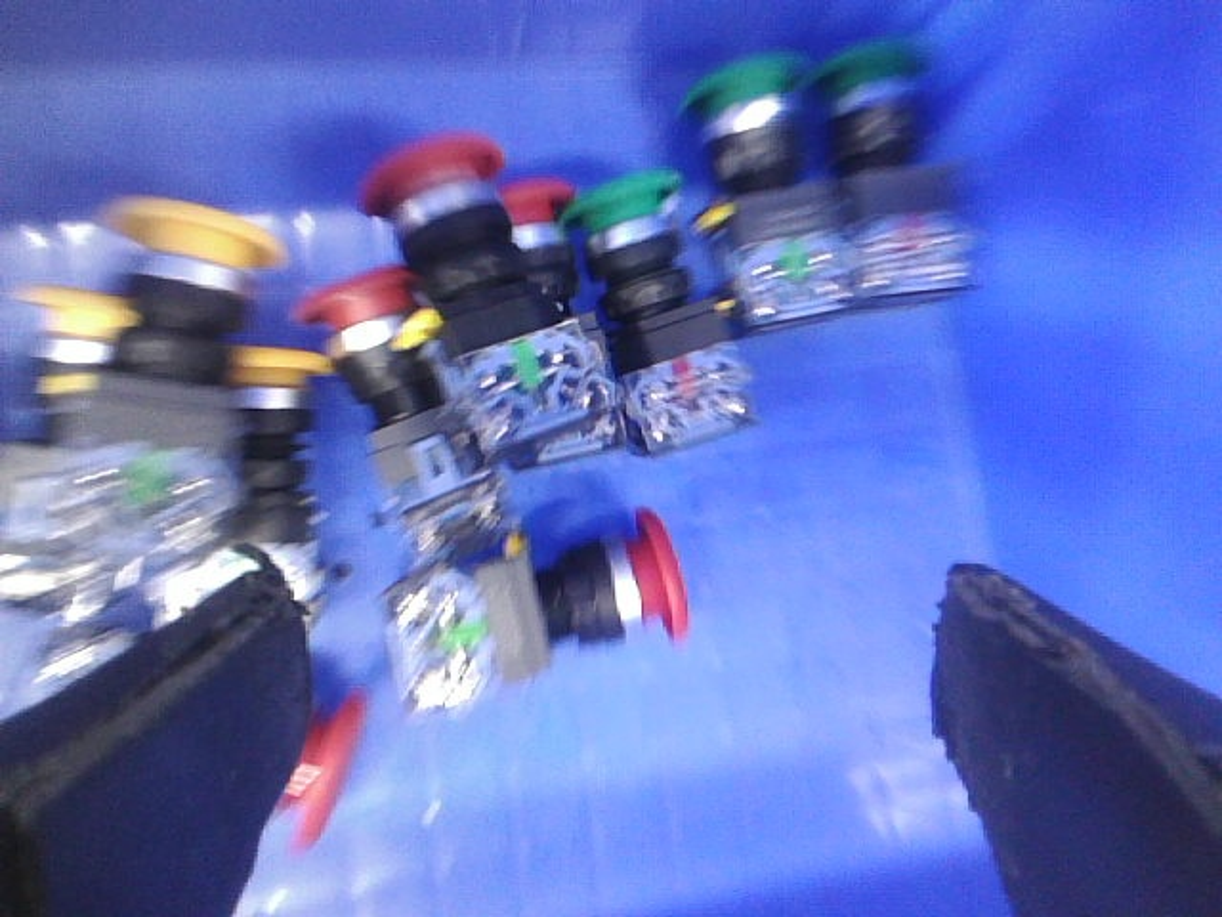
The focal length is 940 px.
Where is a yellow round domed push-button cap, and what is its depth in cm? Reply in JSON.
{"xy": [180, 228], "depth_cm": 20.7}
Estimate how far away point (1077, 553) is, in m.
0.267
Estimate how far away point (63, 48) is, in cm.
25.1
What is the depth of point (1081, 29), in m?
0.239
